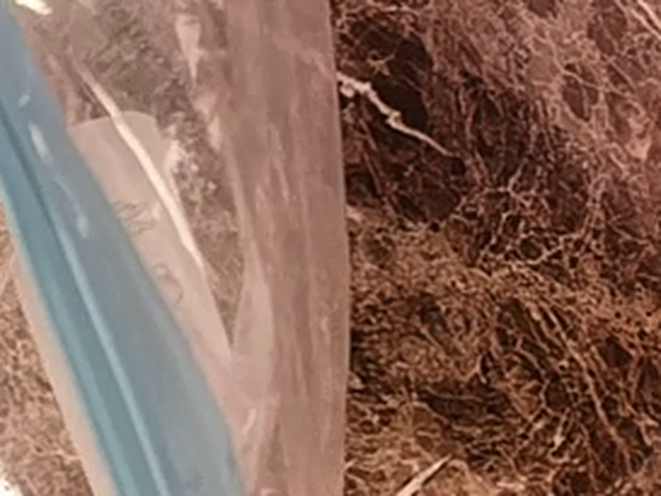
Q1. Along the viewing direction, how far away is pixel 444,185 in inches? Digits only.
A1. 10.3

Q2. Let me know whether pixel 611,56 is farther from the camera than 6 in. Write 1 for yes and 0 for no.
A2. 1

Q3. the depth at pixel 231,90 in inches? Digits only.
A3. 9.7

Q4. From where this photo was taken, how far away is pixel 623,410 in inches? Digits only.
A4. 10.6

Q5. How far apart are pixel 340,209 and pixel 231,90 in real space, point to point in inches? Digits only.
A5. 1.9

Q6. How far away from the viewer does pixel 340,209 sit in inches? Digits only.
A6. 10.0

